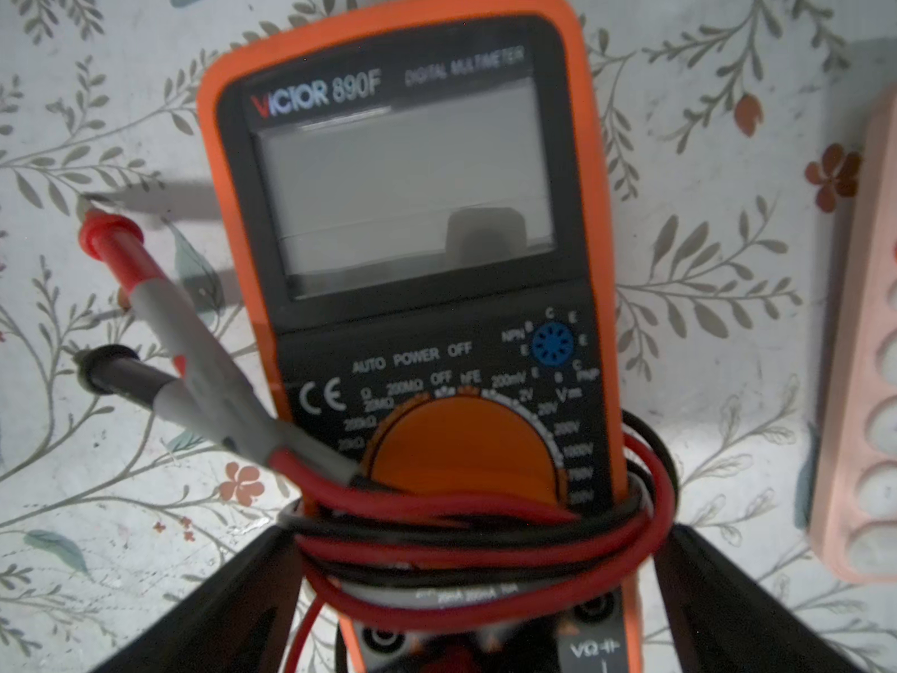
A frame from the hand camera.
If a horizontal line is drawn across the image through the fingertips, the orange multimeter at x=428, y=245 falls above it.
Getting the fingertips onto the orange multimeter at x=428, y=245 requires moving 12mm left, 68mm up and 14mm forward.
